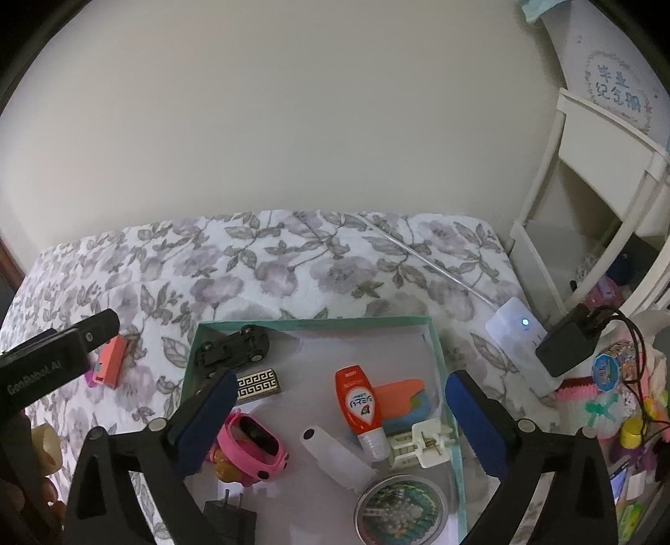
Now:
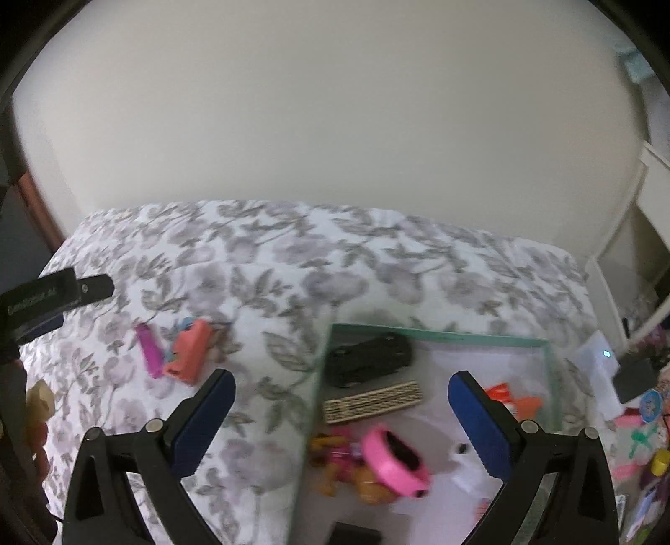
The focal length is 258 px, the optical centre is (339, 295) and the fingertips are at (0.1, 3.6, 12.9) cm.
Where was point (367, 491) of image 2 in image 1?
[217, 469]
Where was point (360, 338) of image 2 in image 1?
[224, 334]
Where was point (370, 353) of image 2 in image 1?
[229, 346]
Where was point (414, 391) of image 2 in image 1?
[270, 378]
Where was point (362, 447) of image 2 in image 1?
[219, 431]
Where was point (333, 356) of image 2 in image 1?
[201, 352]
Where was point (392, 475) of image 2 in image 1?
[236, 456]
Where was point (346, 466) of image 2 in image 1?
[211, 448]
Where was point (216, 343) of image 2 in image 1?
[129, 351]
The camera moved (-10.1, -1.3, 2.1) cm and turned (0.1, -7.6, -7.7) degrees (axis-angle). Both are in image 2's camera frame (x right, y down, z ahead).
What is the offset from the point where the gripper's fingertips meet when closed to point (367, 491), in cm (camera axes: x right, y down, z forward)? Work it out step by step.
Same point in image 1: (217, 469)
Lens distortion: too large to triangulate
Depth by eye ~ 13.0 cm
Right of the camera ~ 1.8 cm
Down from the camera ~ 12.6 cm
Offset = (right, down, depth) - fingertips = (1.8, 12.6, 13.0) - (0.1, 3.6, 12.9) = (1.7, 9.0, 0.1) cm
Would closing now pinch that exact spot? no
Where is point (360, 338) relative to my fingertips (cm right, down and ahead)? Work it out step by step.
Same point in image 1: (224, 334)
Lens distortion: too large to triangulate
Depth by eye ~ 22.5 cm
Right of the camera = (x - centre x) * depth / focal length = (360 - 339) * 22.5 / 258 = 1.8 cm
Down from the camera = (y - centre y) * depth / focal length = (338 - 295) * 22.5 / 258 = 3.8 cm
Offset = (right, down, depth) - fingertips = (1.8, 3.8, 22.5) - (0.1, 3.6, 12.9) = (1.7, 0.2, 9.6) cm
Would closing now pinch that exact spot? no
